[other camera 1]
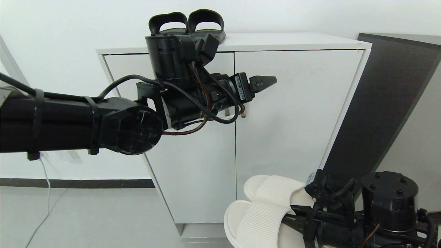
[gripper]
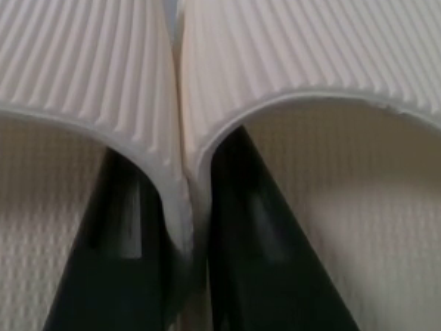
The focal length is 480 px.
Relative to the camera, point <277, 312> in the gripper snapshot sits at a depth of 0.072 metres.
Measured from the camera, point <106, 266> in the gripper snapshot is 0.075 metres away.
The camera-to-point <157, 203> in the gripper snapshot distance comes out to 0.087 metres.
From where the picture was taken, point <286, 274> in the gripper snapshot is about 0.077 metres away.
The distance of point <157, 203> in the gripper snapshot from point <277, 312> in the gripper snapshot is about 0.028 metres.
